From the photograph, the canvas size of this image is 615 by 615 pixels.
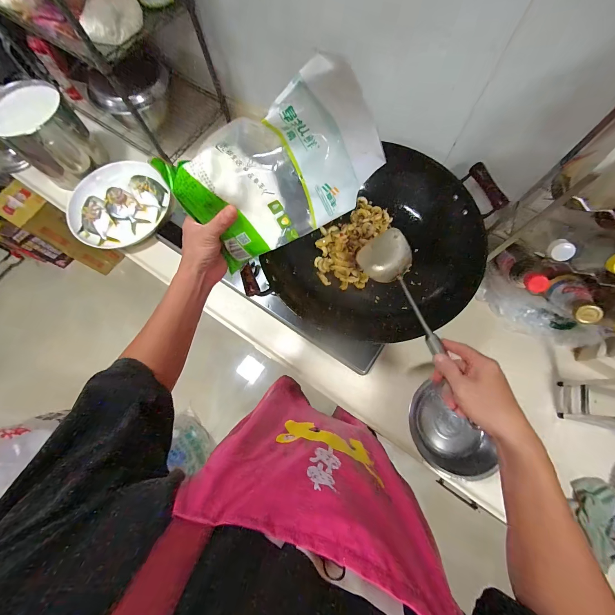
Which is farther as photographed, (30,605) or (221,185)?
(30,605)

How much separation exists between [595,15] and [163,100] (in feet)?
3.028

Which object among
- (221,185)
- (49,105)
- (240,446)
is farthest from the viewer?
(49,105)

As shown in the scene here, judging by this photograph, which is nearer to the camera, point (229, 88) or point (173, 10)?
point (173, 10)

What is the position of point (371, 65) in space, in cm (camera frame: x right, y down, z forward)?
(13.7, -51.7, 58.7)

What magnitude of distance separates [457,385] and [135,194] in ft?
3.095

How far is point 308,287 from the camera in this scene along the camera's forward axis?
68.9 cm

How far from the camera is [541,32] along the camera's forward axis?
1.485ft

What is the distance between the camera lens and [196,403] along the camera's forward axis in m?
1.410

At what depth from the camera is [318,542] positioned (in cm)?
20.5

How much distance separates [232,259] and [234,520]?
13.82 inches

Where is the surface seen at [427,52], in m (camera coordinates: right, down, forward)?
(0.238, -0.505, 0.544)

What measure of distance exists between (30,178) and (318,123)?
3.707 feet

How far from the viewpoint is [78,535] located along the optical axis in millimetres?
694

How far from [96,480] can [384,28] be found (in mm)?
1269

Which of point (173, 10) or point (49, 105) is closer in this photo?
point (173, 10)

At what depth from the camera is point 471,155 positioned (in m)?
0.611

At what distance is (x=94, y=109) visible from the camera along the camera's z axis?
90.7 centimetres

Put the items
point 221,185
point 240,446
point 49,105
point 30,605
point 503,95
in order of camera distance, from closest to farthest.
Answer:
point 240,446 < point 221,185 < point 503,95 < point 30,605 < point 49,105

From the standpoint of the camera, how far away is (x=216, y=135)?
1.077ft

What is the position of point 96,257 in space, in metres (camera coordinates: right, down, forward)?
(-1.193, -0.282, 1.549)

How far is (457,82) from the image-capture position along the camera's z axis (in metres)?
0.547

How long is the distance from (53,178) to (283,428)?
1.083 meters
